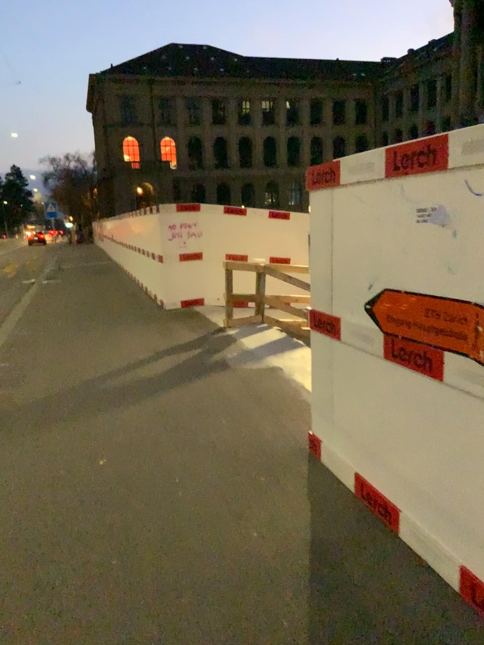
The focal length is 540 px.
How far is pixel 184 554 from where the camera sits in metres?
2.90

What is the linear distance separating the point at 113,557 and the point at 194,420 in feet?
6.22

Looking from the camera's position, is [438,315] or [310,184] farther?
[310,184]

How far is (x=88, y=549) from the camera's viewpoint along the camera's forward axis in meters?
2.98

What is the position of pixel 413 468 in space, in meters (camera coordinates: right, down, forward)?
(0.90, 0.80, 2.81)

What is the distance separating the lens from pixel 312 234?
361 centimetres

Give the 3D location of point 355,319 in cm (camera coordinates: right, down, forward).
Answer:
(70, 3, 329)

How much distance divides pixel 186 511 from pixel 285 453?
3.30 feet

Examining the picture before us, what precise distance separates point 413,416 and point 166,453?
2.10m

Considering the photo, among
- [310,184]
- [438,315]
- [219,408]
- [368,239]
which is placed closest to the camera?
[438,315]

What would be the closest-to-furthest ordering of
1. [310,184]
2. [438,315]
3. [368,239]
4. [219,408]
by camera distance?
[438,315], [368,239], [310,184], [219,408]

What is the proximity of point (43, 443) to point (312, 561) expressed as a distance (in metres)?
2.69

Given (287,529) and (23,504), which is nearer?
(287,529)

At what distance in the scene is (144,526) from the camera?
3184 millimetres

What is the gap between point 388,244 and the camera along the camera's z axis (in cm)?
286

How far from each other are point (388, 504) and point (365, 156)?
6.47ft

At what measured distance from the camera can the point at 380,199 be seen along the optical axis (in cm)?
288

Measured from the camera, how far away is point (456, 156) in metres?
2.29

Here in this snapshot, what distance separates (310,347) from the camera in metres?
3.88

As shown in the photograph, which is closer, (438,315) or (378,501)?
(438,315)

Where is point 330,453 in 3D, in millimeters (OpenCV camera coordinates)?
(614, 950, 3697)

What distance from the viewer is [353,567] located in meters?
2.70

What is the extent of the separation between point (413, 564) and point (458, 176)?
6.21 feet
